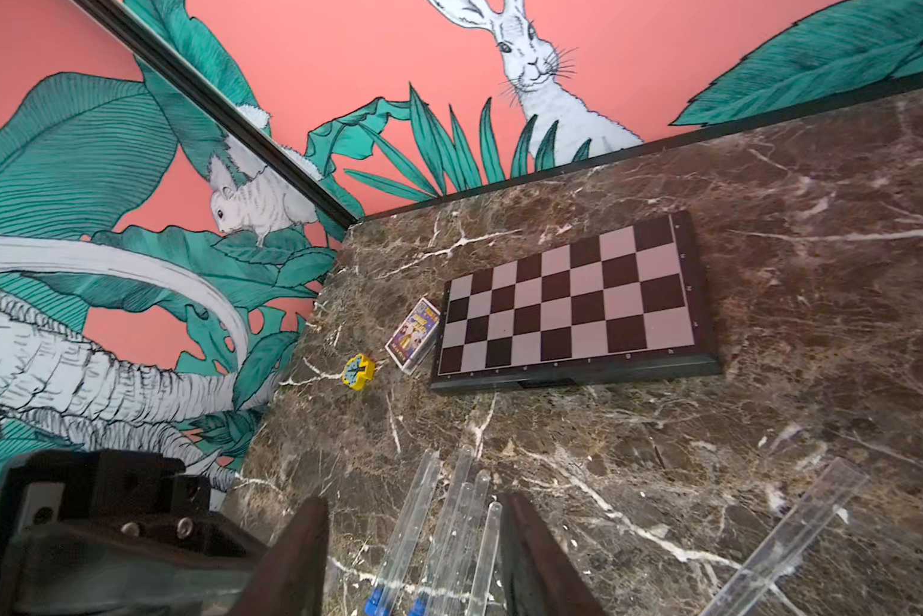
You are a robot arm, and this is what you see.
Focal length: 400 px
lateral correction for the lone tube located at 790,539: 24.3 centimetres right
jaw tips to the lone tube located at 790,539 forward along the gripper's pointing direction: 9.9 centimetres
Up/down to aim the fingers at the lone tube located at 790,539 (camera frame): down
